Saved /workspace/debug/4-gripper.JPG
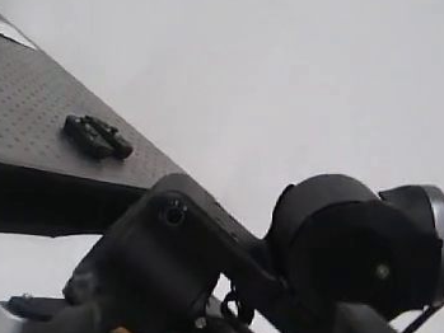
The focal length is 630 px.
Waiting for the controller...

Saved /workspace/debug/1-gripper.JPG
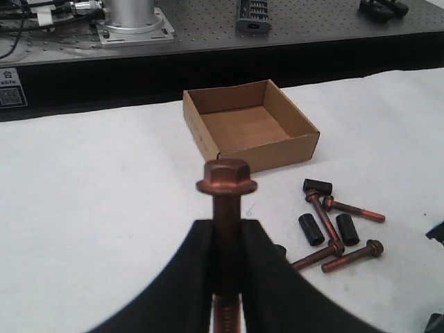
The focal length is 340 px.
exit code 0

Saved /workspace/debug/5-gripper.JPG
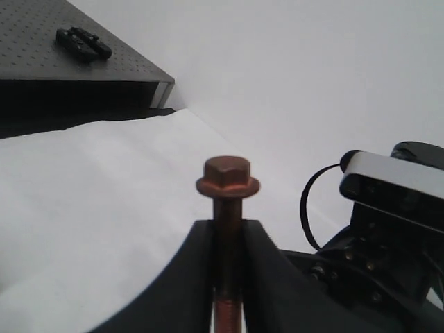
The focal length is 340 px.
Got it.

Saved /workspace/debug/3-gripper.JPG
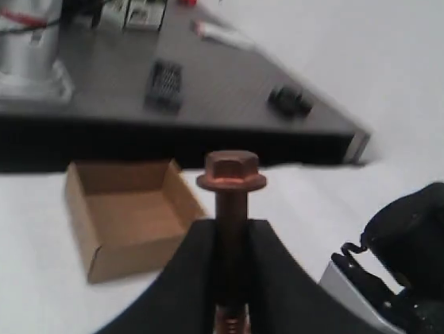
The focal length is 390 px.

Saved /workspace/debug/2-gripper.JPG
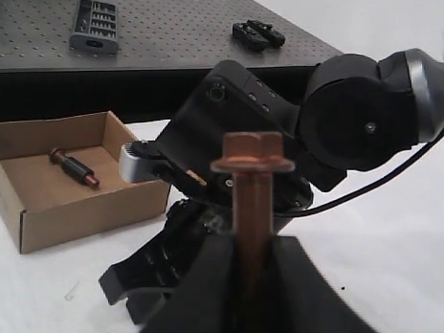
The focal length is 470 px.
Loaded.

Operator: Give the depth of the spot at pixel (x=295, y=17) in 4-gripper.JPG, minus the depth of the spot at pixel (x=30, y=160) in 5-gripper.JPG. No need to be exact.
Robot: 521 mm
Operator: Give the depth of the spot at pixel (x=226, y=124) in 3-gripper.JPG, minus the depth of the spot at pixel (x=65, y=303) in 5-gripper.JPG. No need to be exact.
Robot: 411 mm
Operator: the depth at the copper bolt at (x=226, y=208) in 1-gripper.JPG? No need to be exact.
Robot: roughly 107 mm
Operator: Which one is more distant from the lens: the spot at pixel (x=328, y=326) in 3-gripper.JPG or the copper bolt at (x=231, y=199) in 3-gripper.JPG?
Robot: the copper bolt at (x=231, y=199) in 3-gripper.JPG
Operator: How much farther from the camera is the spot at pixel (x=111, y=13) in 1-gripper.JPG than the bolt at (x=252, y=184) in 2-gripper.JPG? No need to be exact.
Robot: 472 mm
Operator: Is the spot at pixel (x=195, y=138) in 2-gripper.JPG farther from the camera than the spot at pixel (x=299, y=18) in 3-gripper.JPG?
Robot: nope
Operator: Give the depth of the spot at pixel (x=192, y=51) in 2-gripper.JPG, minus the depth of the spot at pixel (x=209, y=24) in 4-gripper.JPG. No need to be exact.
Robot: -272 mm
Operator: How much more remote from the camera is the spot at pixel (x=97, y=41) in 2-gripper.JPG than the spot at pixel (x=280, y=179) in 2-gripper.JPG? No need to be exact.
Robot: roughly 391 mm
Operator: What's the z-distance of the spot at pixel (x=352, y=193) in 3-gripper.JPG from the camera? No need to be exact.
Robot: roughly 799 mm
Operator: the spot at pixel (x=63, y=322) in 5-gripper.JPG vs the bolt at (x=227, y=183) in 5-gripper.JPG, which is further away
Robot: the spot at pixel (x=63, y=322) in 5-gripper.JPG
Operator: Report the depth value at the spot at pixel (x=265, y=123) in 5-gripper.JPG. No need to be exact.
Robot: roughly 777 mm
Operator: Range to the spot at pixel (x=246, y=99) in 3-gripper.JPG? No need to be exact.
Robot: roughly 870 mm
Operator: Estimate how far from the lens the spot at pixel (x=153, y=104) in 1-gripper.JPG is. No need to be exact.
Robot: roughly 558 mm
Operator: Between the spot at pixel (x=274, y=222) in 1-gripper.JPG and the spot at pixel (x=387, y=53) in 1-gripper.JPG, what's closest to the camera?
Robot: the spot at pixel (x=274, y=222) in 1-gripper.JPG
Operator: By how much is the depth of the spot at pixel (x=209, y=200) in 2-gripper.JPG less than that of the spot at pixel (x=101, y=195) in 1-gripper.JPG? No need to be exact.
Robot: 113 mm
